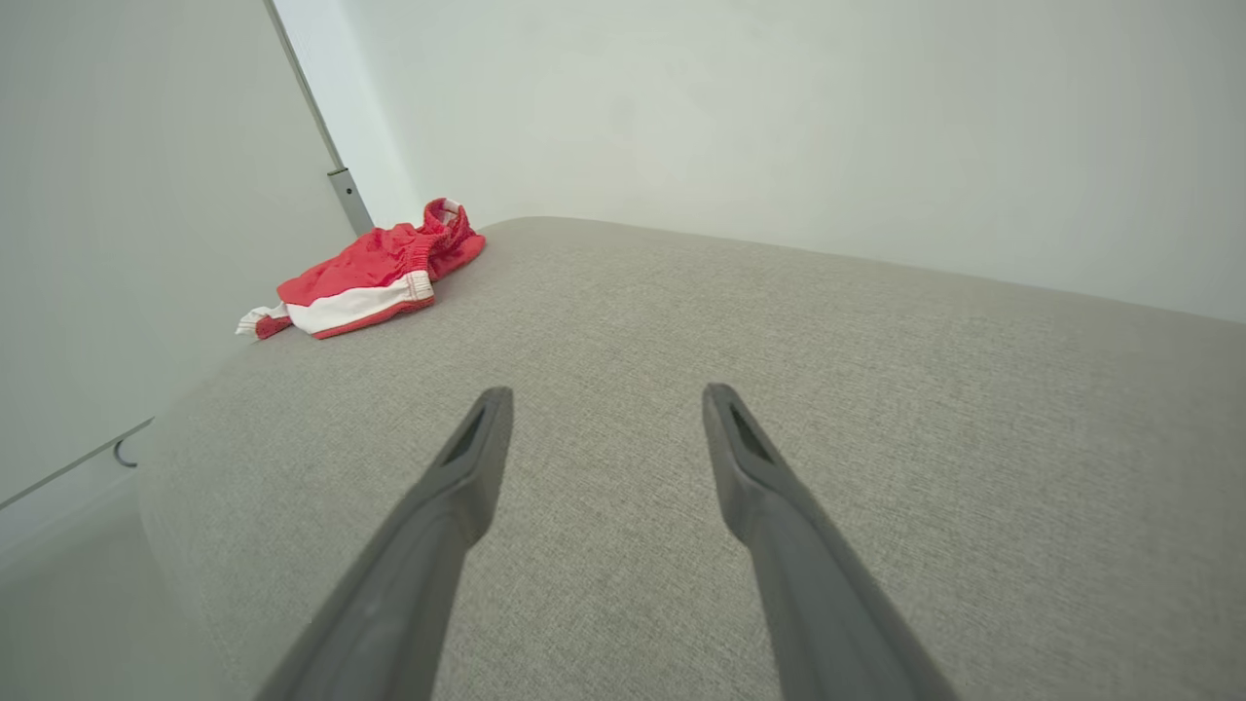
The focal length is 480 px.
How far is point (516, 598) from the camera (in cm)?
20.1
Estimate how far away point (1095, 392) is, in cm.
22.0
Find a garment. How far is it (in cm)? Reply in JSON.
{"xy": [370, 285], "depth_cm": 42.6}
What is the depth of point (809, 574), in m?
0.07
